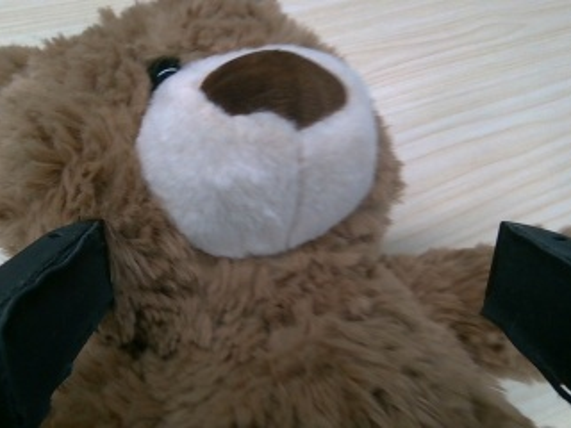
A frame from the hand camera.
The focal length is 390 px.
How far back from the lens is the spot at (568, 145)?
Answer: approximately 246mm
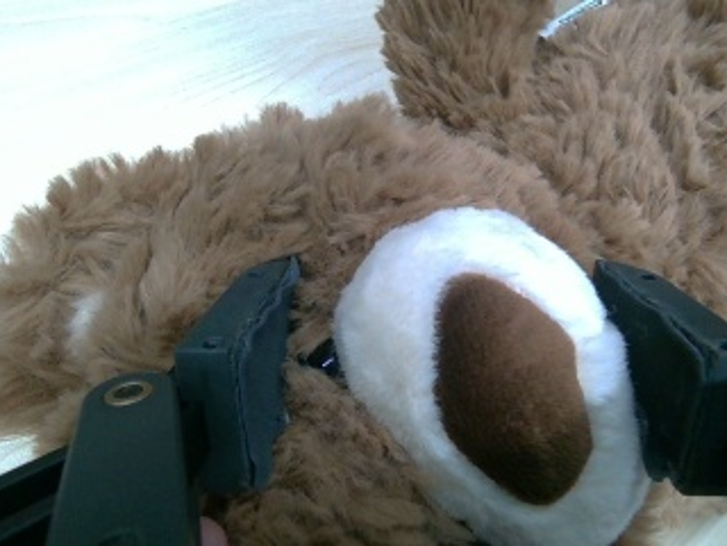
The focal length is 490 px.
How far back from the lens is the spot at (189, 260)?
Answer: approximately 109mm
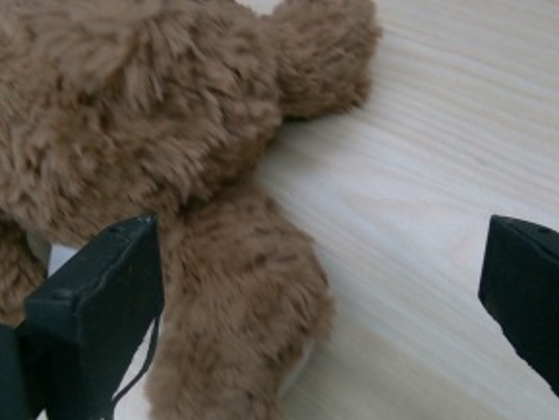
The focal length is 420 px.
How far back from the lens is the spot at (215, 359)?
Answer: approximately 154mm
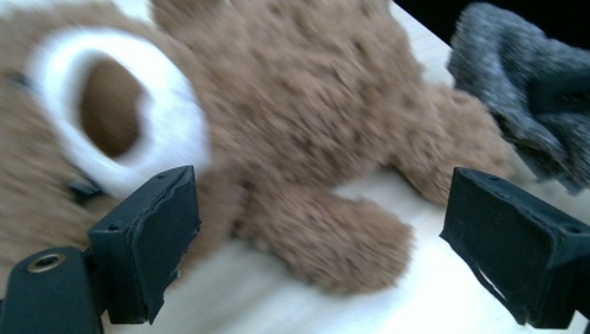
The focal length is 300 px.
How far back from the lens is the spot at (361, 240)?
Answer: approximately 173mm
